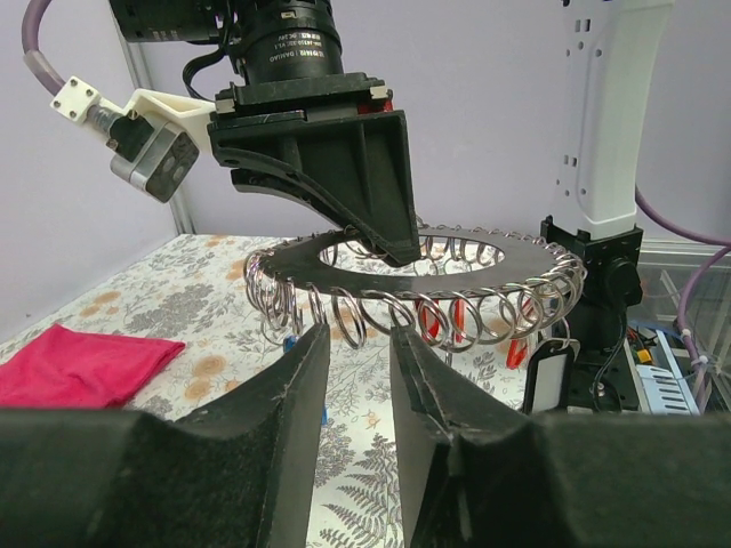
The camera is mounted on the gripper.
When the point at 698,344 and the point at 112,177 are compared by camera distance, the farther is the point at 112,177.
The camera is separated from the point at 292,31 by 23.5 cm.
In camera coordinates, the point at 33,220 has a depth of 67.6 cm.
The distance of the point at 370,526 from the point at 292,31 is about 33.6 cm.
The z-distance from the camera to the point at 37,86 is 67.0 cm.
The camera is separated from the point at 370,526 by 33.2 cm.
Measured from the camera, the point at 466,56 is 67.5 cm away.
